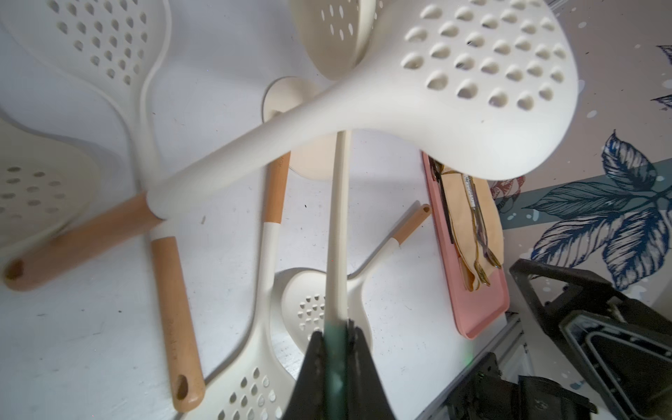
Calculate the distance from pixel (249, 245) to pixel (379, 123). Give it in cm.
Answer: 19.6 cm
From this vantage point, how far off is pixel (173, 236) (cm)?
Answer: 19.9 cm or so.
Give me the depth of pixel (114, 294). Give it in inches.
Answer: 7.0 in from the camera.
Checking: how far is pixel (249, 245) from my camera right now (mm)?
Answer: I'd say 242 mm.
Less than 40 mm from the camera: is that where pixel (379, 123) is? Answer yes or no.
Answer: No.
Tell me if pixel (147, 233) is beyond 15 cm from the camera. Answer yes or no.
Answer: Yes.
